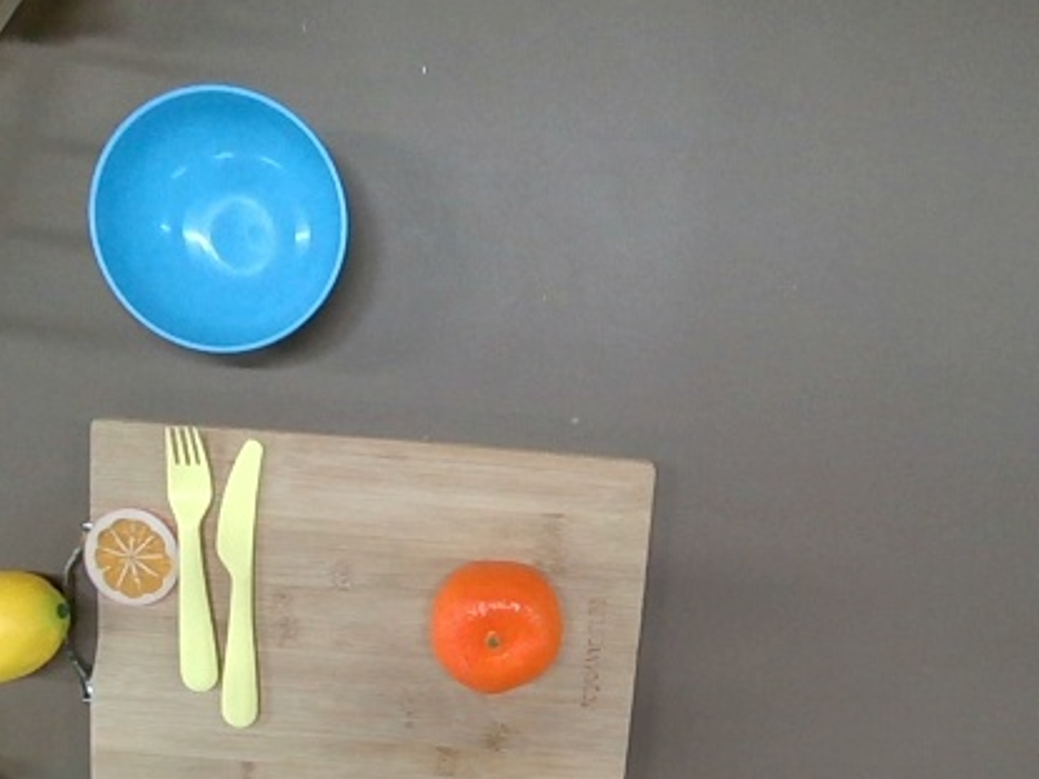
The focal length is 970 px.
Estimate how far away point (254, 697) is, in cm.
58.5
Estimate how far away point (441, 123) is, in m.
0.546
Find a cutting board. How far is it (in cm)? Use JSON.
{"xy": [369, 732], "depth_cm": 59.2}
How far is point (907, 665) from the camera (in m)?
0.596
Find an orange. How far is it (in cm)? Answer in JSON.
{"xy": [496, 607], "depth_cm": 52.2}
